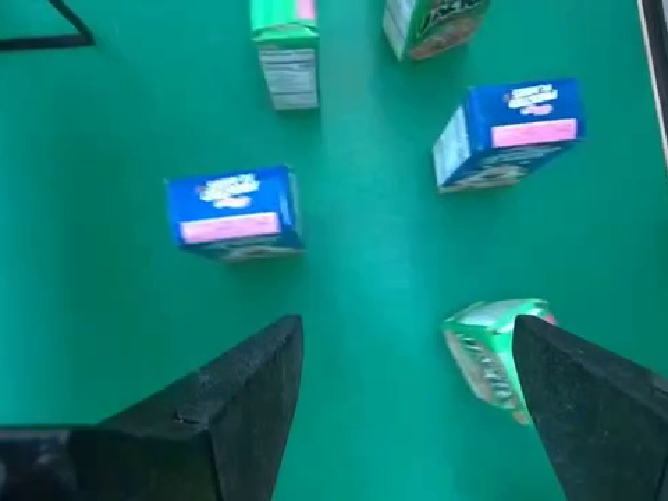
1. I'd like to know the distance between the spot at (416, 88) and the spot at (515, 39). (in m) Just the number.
0.108
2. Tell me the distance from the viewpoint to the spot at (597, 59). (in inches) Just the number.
16.1
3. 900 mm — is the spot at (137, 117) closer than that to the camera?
yes
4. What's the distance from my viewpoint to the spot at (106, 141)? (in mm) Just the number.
400
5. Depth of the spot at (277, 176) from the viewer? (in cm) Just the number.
27.4
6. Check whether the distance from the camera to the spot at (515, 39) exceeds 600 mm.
no
